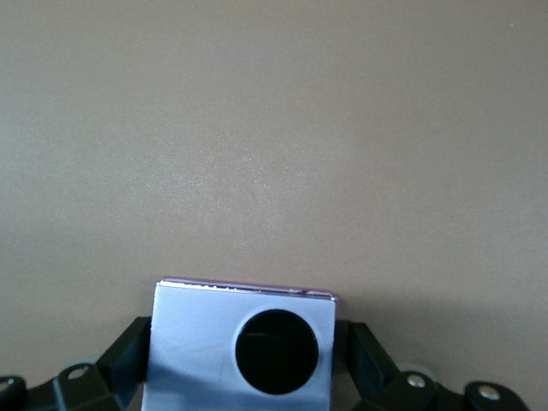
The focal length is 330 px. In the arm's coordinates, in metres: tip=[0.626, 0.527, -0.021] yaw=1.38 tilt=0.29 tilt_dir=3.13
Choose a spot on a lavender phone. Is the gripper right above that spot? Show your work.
Lavender phone: at (244, 342)
Going straight down, the gripper lands at: (254, 327)
Error right in the picture ~ 0.001 m
Error up in the picture ~ 0.002 m
Picture right, in the arm's axes = (cos(yaw), sin(yaw)) = (cos(1.38), sin(1.38)) = (0.190, 0.982)
Picture up, in the arm's axes = (-sin(yaw), cos(yaw)) = (-0.982, 0.190)
Move = error right * picture right + error up * picture up = 0.001 * (0.190, 0.982) + 0.002 * (-0.982, 0.190) = (-0.002, 0.001) m
Target = tip + move = (0.626, 0.527) + (-0.002, 0.001) = (0.624, 0.528) m
Length of the move = sqrt((-0.002)**2 + 0.001**2) = 0.002 m
Lined up (within 0.02 m)? 0.002 < 0.02, so yes
